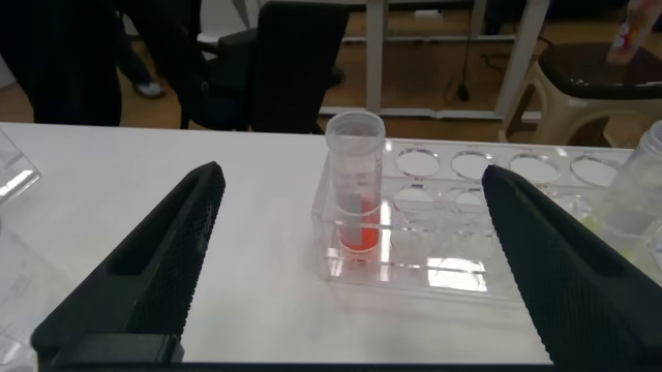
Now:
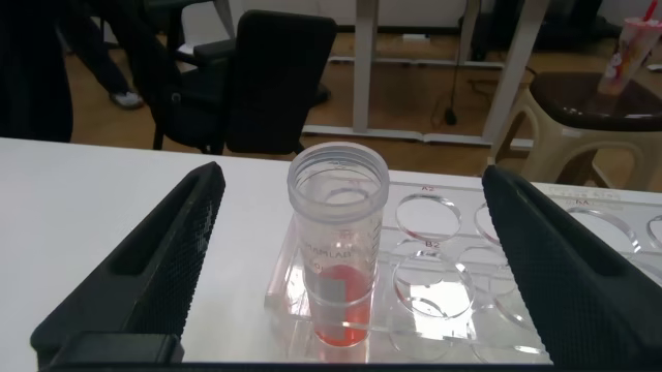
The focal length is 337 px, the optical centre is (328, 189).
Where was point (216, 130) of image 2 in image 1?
[241, 114]
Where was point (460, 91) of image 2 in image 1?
[473, 66]
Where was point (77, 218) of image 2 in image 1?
[156, 183]
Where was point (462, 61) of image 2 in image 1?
[475, 35]
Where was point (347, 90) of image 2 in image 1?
[360, 70]
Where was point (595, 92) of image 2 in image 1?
[604, 62]
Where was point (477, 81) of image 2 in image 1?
[490, 55]
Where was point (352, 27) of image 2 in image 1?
[363, 6]
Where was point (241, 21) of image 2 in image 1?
[261, 12]
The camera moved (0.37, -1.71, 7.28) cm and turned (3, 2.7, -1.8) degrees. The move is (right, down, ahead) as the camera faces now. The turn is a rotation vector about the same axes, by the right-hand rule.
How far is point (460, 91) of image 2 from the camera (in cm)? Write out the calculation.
Same point in image 1: (473, 66)
Lens distortion: small
With the camera's turn undone = (473, 66) rotated by (-3, -2.7, 1.8) degrees = (456, 92)
Parallax in x = 456 - 460 = -4 px, too small to triangulate
Estimated depth ≈ 195.1 cm
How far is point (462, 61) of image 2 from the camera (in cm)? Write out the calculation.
Same point in image 1: (475, 35)
Lens distortion: small
With the camera's turn undone = (475, 35) rotated by (-3, -2.7, 1.8) degrees = (458, 63)
Parallax in x = 458 - 462 = -4 px, too small to triangulate
Estimated depth ≈ 219.6 cm
